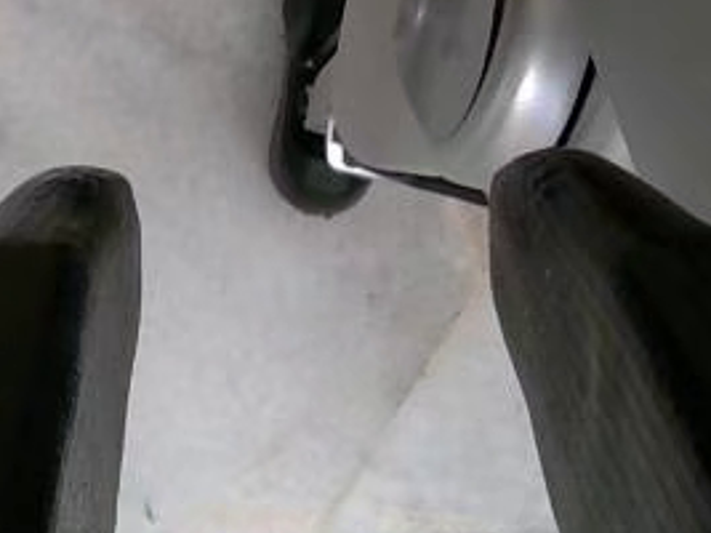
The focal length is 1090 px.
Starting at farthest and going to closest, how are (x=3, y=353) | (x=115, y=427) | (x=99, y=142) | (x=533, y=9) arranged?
(x=99, y=142) → (x=533, y=9) → (x=115, y=427) → (x=3, y=353)

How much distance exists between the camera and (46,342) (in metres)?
0.069

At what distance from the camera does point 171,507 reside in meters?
0.654

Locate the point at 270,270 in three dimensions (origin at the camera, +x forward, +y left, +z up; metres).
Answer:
(0.626, 0.050, -0.002)

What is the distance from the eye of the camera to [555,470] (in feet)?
0.326

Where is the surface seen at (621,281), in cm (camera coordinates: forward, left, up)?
(7.8, -1.8, -0.1)

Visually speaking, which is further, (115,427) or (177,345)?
(177,345)

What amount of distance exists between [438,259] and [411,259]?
15 millimetres

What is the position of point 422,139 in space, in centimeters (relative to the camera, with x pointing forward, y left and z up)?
(29.0, -1.8, 3.4)

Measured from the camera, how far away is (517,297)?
0.104 m

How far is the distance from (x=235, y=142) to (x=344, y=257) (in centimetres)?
9.1

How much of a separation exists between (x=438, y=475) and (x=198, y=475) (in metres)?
0.140

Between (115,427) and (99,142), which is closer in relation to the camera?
(115,427)

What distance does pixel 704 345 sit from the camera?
7.1 cm

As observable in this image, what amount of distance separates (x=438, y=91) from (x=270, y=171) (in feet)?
1.124

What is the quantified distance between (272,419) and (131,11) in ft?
0.821

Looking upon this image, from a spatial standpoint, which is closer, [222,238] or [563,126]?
[563,126]

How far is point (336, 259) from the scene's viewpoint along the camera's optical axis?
2.056ft

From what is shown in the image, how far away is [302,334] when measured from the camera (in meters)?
0.635

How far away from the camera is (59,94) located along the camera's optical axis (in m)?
0.597

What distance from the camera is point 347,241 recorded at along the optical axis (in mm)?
625

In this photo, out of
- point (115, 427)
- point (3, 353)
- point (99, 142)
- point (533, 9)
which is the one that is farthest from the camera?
point (99, 142)
